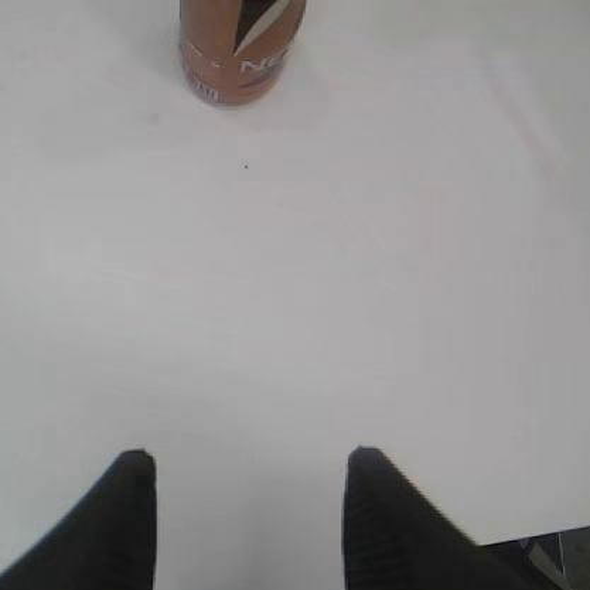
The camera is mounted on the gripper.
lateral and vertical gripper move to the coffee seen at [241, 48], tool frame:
left: 2 millimeters / up: 72 millimeters
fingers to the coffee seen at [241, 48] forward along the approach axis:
229 millimeters
